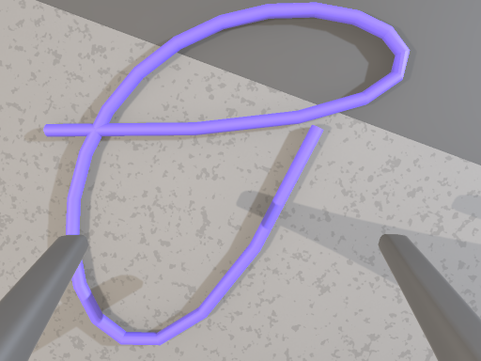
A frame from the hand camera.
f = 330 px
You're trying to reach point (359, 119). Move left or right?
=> right
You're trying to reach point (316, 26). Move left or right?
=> right
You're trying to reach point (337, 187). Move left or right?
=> right
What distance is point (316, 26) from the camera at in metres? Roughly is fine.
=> 0.12 metres
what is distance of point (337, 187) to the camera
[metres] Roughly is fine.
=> 0.12 metres
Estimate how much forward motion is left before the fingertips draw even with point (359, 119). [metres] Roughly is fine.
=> 0.05 metres
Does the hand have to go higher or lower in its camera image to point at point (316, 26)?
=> up
